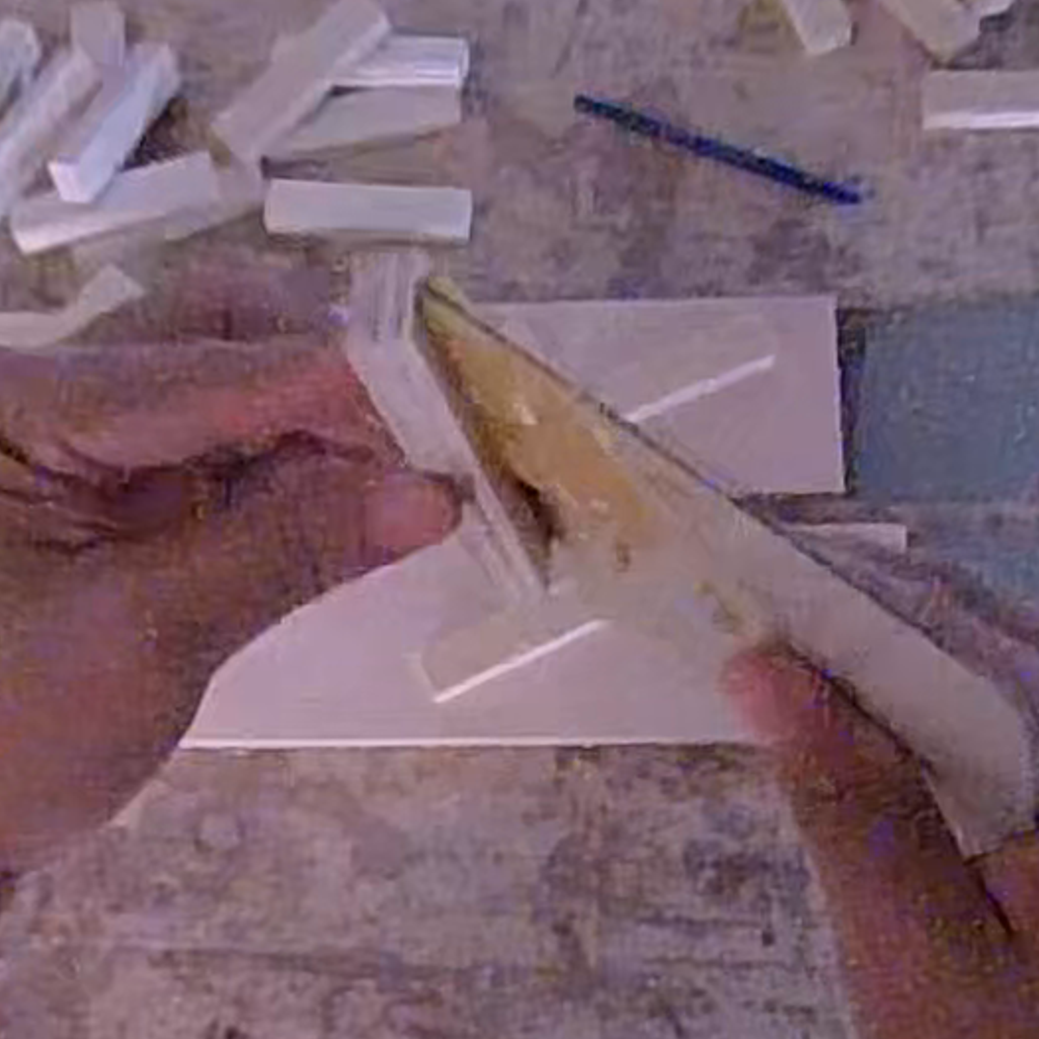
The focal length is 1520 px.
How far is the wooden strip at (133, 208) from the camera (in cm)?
66.0
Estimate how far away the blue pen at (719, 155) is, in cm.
67.6
